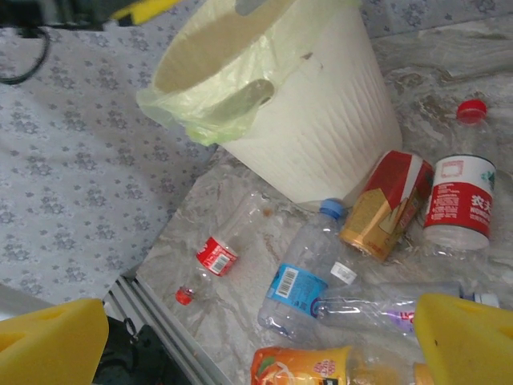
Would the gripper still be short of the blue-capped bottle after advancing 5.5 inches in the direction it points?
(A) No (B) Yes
B

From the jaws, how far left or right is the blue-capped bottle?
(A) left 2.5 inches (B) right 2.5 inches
B

